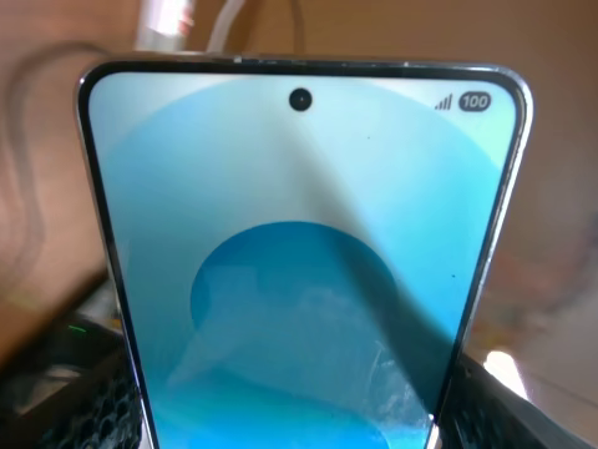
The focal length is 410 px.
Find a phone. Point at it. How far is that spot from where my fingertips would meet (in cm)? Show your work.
Where the fingertips would meet: pixel (288, 368), depth ≈ 9.5 cm
Phone: pixel (300, 180), depth ≈ 6.8 cm
Forward = object depth − fingertip depth = 6.8 − 9.5 = -2.7 cm
Right of the fingertips ≈ 0.2 cm
Down from the fingertips ≈ -4.1 cm
Total distance = √(forward² + right² + down²) = √((-2.7)² + 0.2² + (-4.1)²) = 4.9 cm
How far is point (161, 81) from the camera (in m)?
0.062
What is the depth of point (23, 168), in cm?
34.4
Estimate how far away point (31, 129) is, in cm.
33.4
